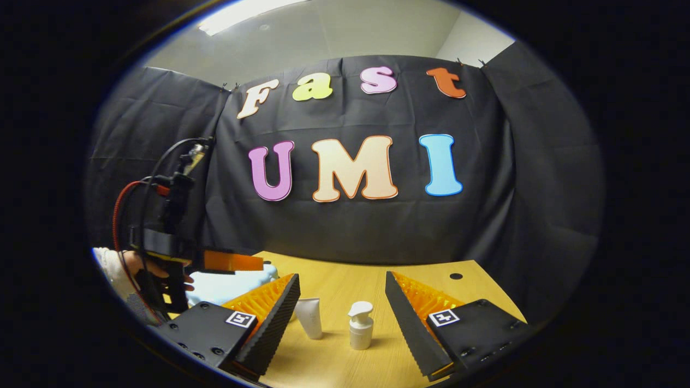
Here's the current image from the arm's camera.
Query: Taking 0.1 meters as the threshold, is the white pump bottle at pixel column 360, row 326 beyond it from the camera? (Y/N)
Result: Y
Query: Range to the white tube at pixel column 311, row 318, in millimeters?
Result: 261 millimeters or so.
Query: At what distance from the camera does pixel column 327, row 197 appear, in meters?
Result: The camera is 0.745 meters from pixel column 327, row 197.
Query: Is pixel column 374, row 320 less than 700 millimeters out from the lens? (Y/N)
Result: Y
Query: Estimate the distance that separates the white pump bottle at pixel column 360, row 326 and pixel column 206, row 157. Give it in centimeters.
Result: The distance is about 121.9 centimeters.
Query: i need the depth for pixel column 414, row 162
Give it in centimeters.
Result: It's 69.2 centimeters away.
